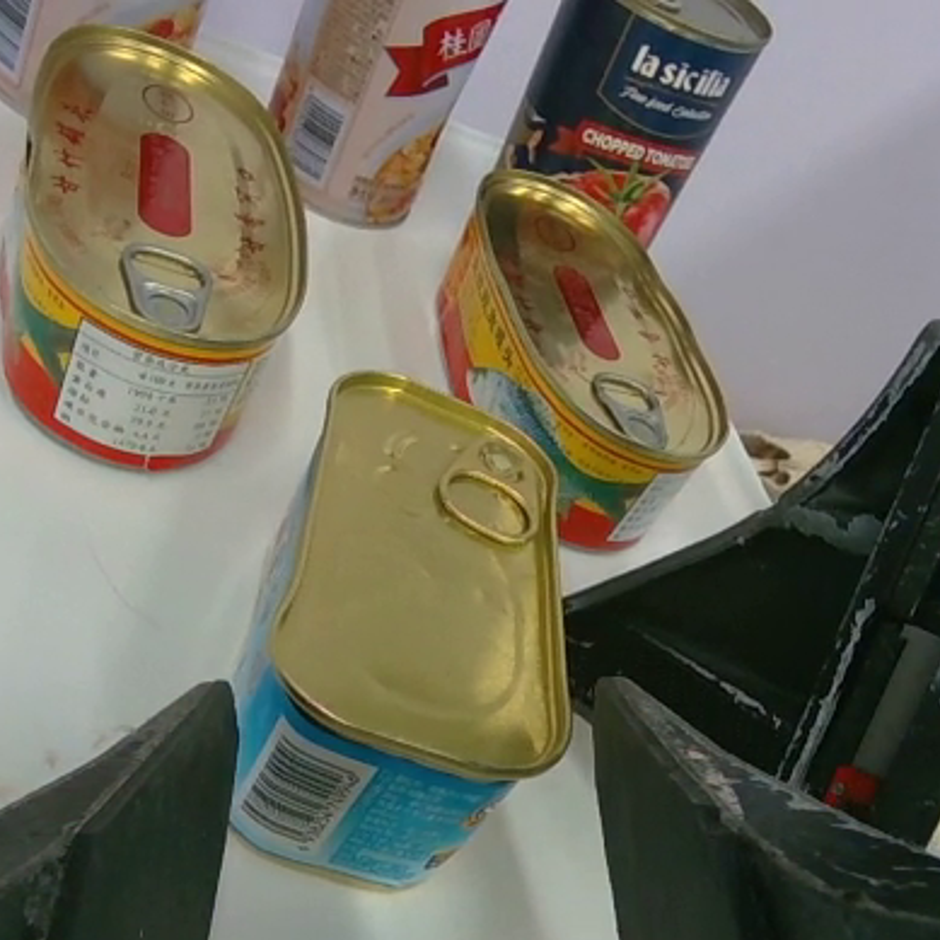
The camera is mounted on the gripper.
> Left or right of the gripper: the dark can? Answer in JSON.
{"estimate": "right"}
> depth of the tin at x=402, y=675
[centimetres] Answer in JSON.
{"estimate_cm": 15.7}
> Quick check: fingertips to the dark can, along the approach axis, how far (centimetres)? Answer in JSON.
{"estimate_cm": 25.8}
